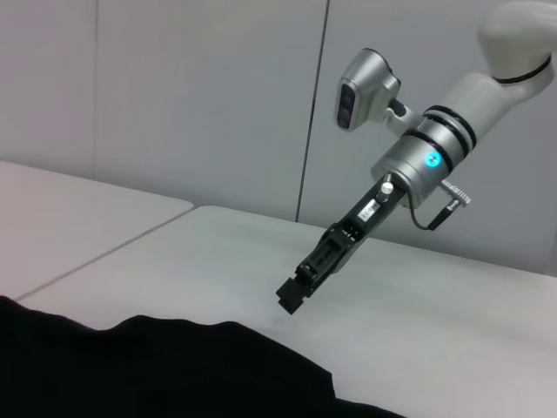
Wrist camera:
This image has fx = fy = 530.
camera range to the shirt @ (156,369): 16 inches
the grey wall @ (192,104) or the surface at (217,246) farther away: the grey wall @ (192,104)
estimated depth of the surface at (538,396): 18 inches
the surface at (383,239) depth from viewpoint: 33 inches
the surface at (137,308) camera distance: 20 inches
